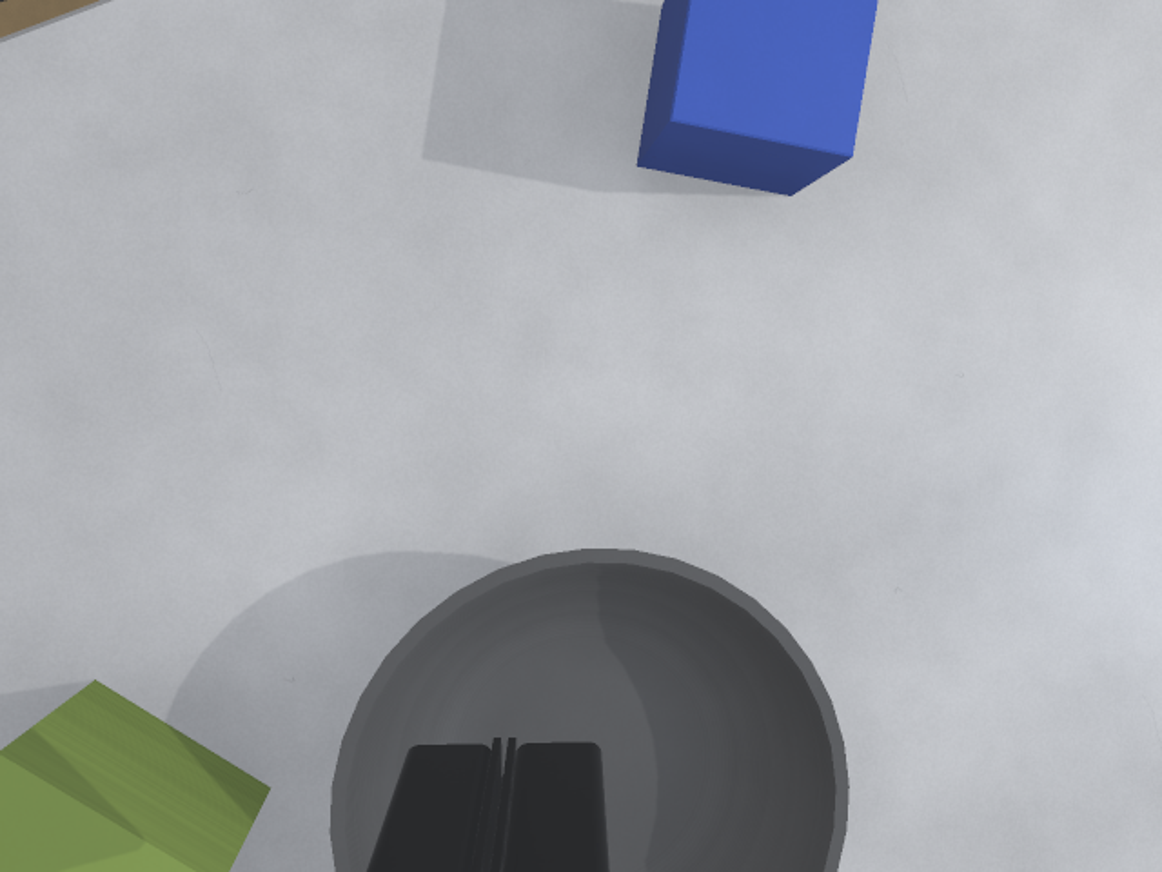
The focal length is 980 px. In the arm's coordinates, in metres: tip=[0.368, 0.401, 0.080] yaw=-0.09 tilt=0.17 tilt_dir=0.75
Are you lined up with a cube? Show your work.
Cube: at (118, 794)
Spot straight below the gripper: (490, 653)
Offset right in the image ≈ -0.072 m
Offset up in the image ≈ -0.017 m
Image right, in the arm's axes = (cos(yaw), sin(yaw)) = (cos(-0.09), sin(-0.09)) = (0.996, -0.090)
Image up, in the arm's axes = (-sin(yaw), cos(yaw)) = (0.090, 0.996)
Move = offset right × image right + offset up × image up = -0.072 × (0.996, -0.090) + (-0.017) × (0.090, 0.996) = (-0.073, -0.010) m
Goal = tip + move = (0.368, 0.401) + (-0.073, -0.010) = (0.295, 0.391) m
Distance to move = √((-0.073)² + (-0.010)²) = 0.074 m
Lined up (within 0.02 m)? 0.074 ≥ 0.02, so no
